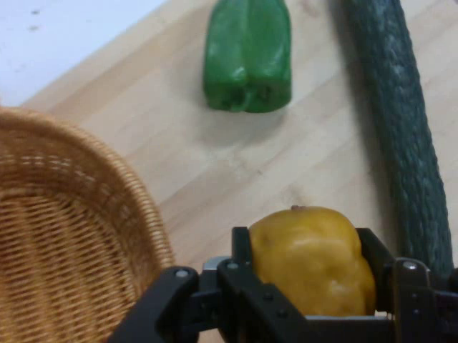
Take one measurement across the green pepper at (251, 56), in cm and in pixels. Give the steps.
Real size ≈ 5.8 cm
Edge pixels: (204, 56), (290, 56)
Size in pixels = 290 - 204 = 86 px
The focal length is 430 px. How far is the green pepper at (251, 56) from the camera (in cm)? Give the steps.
Depth = focal length · real size / size in pixels = 430 · 5.8 / 86 = 29.0 cm
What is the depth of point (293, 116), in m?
0.343
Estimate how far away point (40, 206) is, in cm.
33.2
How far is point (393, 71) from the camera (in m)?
0.314
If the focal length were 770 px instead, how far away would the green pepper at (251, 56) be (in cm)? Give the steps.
Depth = focal length · real size / size in pixels = 770 · 5.8 / 86 = 51.9 cm
